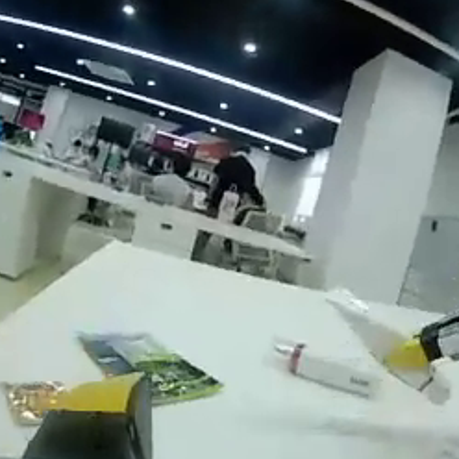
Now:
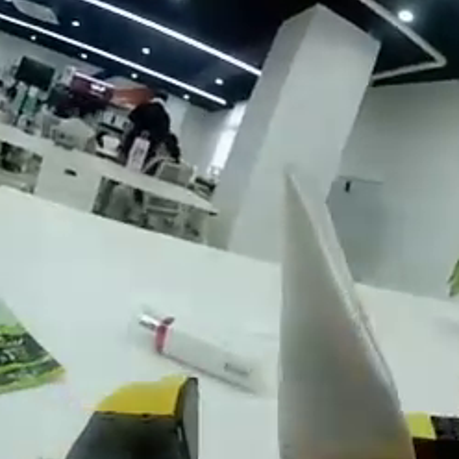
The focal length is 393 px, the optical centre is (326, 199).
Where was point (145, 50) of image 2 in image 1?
[222, 105]
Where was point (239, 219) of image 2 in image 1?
[330, 266]
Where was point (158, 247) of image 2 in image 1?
[269, 290]
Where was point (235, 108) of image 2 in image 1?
[317, 155]
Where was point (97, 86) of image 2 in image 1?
[179, 142]
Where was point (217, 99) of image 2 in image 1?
[298, 147]
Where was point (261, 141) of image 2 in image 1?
[348, 187]
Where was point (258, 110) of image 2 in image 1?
[341, 156]
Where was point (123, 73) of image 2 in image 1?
[201, 128]
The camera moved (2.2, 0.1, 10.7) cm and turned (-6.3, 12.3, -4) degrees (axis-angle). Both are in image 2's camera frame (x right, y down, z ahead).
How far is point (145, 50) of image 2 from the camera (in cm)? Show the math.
Match in image 1: (222, 105)
Lens distortion: too large to triangulate
Depth ≈ 519.9 cm
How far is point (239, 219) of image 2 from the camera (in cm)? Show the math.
Match in image 1: (330, 266)
Lens distortion: small
Corrected for the turn = (330, 266) rotated by (6.3, -12.3, 4) degrees = (242, 220)
Parallax in x = 242 - 239 = 3 px, too small to triangulate
Depth ≈ 280.2 cm
